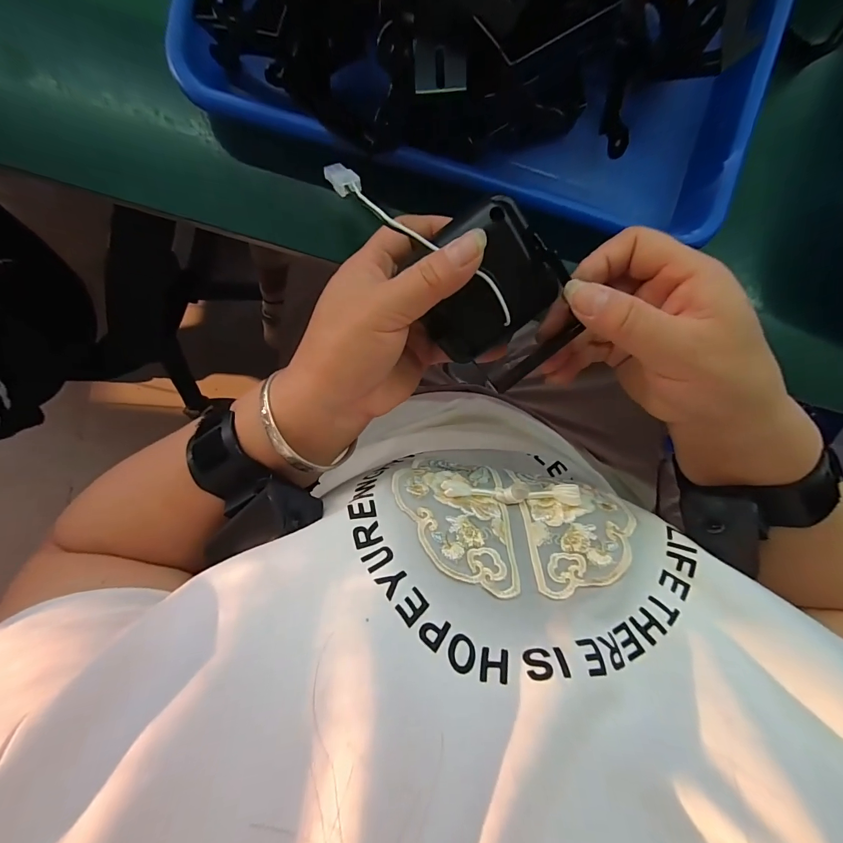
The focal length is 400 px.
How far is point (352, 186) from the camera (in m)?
0.201
